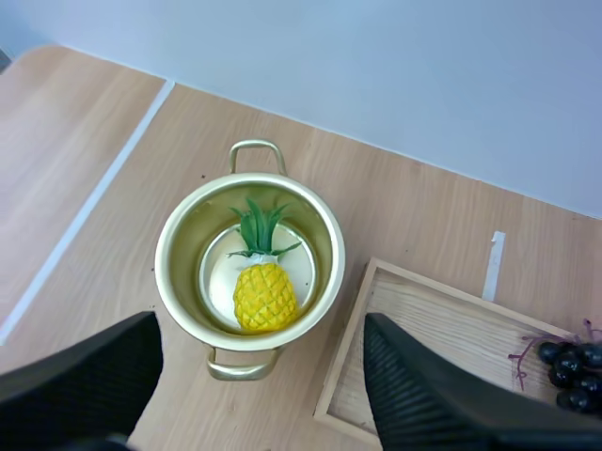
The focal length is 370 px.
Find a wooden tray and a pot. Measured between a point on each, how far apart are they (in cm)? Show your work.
Wooden tray: at (471, 331), depth ≈ 35.7 cm
Pot: at (195, 272), depth ≈ 37.2 cm
Offset across the image ≈ 28.2 cm
Depth offset = 37.2 - 35.7 = 1.5 cm
Total distance = √(offset across the image² + depth offset²) = √(28.2² + 1.5²) = 28.2 cm
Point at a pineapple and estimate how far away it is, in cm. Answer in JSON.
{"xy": [264, 295], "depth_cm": 31.8}
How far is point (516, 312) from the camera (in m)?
0.349
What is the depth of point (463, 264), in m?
0.393
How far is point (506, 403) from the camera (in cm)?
6.2
